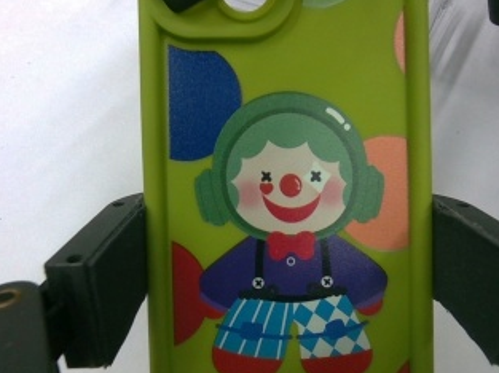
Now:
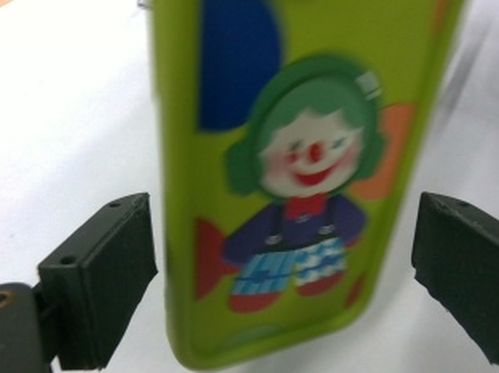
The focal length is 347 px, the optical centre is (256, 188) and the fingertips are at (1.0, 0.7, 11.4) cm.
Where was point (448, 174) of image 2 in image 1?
[448, 152]
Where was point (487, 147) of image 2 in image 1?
[489, 123]
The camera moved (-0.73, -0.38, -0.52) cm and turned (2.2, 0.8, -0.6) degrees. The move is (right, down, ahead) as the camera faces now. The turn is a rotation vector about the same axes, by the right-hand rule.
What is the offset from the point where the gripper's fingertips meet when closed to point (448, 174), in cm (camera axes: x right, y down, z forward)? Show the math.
In image 1: (448, 152)
Lens distortion: small
With the camera's turn undone = (448, 152) rotated by (-2.2, -0.8, 0.6) degrees = (441, 168)
Parallax in x = 441 - 448 = -7 px, too small to triangulate
Estimated depth ≈ 20.0 cm
Right of the camera = (x - centre x) * depth / focal length = (448 - 256) * 20.0 / 347 = 11.1 cm
Down from the camera = (y - centre y) * depth / focal length = (174 - 188) * 20.0 / 347 = -0.8 cm
From the fingertips = (right, down, depth) - fingertips = (11.1, -0.8, 20.0) - (1.0, 0.7, 11.4) = (10.1, -1.5, 8.6) cm
Between the fingers? no
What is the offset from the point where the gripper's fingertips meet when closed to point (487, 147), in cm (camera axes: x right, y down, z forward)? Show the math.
In image 1: (489, 123)
Lens distortion: small
With the camera's turn undone = (489, 123) rotated by (-2.2, -0.8, 0.6) degrees = (481, 140)
Parallax in y = 140 - 147 = -7 px, too small to triangulate
Estimated depth ≈ 21.0 cm
Right of the camera = (x - centre x) * depth / focal length = (487 - 256) * 21.0 / 347 = 14.0 cm
Down from the camera = (y - centre y) * depth / focal length = (147 - 188) * 21.0 / 347 = -2.5 cm
From the fingertips = (right, down, depth) - fingertips = (14.0, -2.5, 21.0) - (1.0, 0.7, 11.4) = (13.0, -3.2, 9.6) cm
Between the fingers? no
